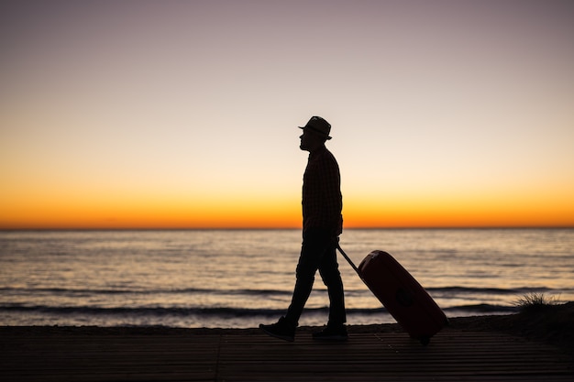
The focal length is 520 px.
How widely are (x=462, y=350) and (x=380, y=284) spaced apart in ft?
2.89

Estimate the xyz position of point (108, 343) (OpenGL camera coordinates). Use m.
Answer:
(-1.54, -1.31, -4.50)

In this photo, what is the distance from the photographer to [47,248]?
191ft

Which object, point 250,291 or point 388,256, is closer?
point 388,256

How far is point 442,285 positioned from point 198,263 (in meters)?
18.6

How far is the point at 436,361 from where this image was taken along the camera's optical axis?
3.96 meters

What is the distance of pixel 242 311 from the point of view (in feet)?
54.0

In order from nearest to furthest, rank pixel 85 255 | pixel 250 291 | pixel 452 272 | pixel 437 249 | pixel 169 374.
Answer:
pixel 169 374
pixel 250 291
pixel 452 272
pixel 85 255
pixel 437 249

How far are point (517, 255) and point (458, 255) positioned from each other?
15.5ft

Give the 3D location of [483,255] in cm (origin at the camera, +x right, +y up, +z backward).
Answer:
(1696, -554, -4503)

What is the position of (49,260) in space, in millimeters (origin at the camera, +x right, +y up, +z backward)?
(-18157, -5338, -40000)

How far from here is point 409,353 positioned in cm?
425

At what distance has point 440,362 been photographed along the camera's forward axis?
393 centimetres

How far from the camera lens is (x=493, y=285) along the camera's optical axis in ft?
79.3

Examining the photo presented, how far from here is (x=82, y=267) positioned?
3316cm

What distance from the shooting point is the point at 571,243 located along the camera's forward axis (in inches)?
2594

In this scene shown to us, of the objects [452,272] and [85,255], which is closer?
[452,272]

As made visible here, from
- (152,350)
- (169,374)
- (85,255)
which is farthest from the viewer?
(85,255)

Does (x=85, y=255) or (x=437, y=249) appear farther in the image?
(x=437, y=249)

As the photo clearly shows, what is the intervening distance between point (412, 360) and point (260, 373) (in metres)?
1.21

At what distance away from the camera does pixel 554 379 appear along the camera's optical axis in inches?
133

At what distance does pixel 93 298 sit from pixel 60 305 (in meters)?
2.00

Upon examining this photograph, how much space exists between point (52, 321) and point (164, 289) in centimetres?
790
